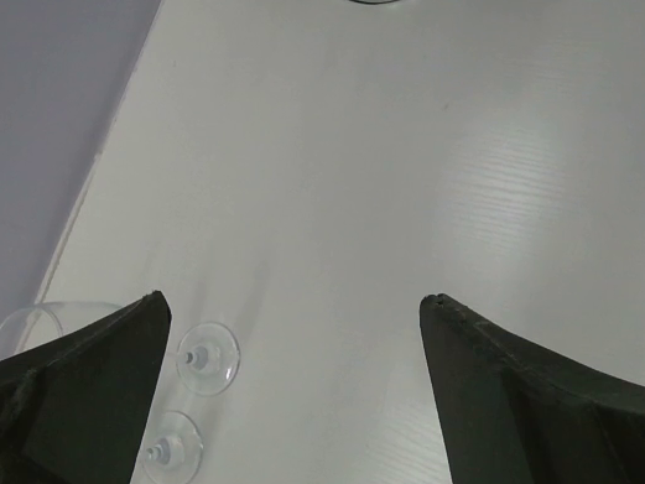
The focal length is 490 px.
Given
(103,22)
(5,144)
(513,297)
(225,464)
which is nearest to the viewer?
(513,297)

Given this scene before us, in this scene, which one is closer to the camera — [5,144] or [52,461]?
[52,461]

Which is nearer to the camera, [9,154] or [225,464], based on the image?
[225,464]

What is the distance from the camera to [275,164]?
48.3 cm

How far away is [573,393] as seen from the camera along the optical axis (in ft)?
0.251

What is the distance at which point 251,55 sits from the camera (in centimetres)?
52.5

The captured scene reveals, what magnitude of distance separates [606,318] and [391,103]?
0.827ft

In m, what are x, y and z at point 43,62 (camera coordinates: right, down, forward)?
(-0.293, -0.189, 0.498)

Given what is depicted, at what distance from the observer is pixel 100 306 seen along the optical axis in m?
0.516

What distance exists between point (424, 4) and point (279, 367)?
36.6 centimetres

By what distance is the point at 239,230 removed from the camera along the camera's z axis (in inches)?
18.91

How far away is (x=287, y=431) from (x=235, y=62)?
1.263 ft

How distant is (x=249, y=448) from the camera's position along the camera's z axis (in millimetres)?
426

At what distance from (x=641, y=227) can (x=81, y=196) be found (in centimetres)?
56.7

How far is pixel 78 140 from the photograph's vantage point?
1.837ft

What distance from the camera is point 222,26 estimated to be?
1.806ft

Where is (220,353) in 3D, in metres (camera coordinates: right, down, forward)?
(-0.096, 0.105, 0.454)

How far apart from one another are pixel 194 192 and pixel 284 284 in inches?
5.85

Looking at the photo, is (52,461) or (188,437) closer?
(52,461)

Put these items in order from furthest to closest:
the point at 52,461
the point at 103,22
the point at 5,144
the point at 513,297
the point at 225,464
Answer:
the point at 103,22 → the point at 5,144 → the point at 225,464 → the point at 513,297 → the point at 52,461

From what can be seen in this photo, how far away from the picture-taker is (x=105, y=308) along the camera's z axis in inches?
20.12

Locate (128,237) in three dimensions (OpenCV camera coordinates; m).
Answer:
(-0.216, -0.005, 0.530)

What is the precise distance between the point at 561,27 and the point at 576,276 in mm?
212
